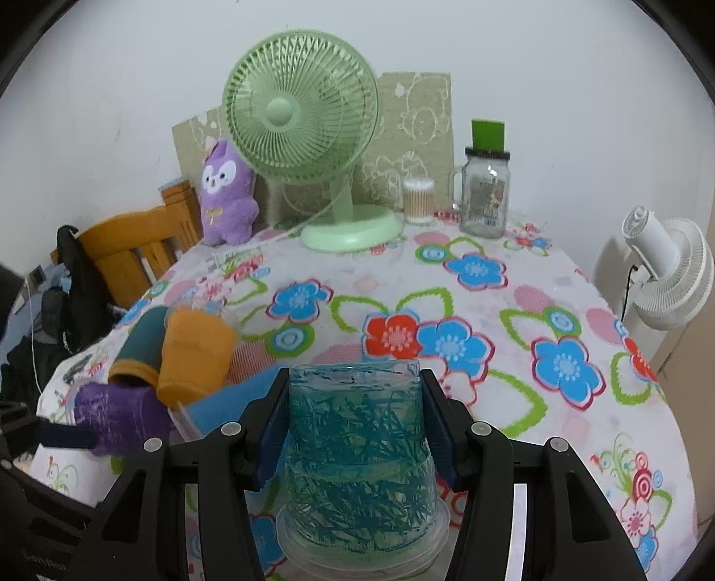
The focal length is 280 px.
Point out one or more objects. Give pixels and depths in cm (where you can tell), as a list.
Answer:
- glass jar mug (485, 192)
- green fan (309, 134): 27.1 cm
- cotton swab box (419, 201): 43.6 cm
- white fan (670, 264)
- purple plush toy (226, 197): 44.1 cm
- flowered cloth (469, 313): 26.2 cm

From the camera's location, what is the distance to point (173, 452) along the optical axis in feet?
0.204

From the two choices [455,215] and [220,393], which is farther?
[455,215]

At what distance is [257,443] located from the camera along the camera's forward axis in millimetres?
68

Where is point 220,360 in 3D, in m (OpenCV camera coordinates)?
(-0.109, 0.044, 0.202)

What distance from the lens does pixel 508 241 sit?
387 millimetres

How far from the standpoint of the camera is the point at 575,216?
0.466 meters

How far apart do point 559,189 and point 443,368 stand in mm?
535

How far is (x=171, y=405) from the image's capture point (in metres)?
0.175

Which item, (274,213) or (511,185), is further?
(274,213)

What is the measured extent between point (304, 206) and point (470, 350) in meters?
0.454

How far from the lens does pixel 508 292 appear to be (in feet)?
0.924

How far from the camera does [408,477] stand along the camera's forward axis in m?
0.082

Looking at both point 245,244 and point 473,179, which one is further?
point 245,244

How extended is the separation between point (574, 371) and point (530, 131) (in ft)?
1.569

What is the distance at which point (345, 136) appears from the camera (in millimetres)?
276

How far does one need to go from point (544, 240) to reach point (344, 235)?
0.344 metres

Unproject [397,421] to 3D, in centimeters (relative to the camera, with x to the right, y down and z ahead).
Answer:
(1.5, 4.0, 8.9)
